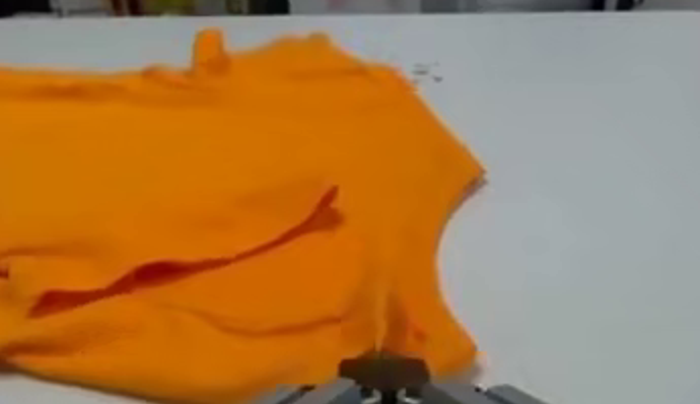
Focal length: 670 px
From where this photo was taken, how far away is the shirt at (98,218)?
about 34.8 centimeters
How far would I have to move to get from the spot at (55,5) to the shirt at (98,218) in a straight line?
about 166.2 centimeters
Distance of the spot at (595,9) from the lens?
about 171.8 centimeters
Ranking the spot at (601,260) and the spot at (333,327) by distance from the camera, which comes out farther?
the spot at (601,260)
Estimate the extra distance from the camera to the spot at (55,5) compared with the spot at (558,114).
about 133.3 centimeters
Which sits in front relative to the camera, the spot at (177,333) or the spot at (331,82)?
the spot at (177,333)
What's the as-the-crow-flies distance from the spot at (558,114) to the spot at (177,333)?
about 29.7 centimeters
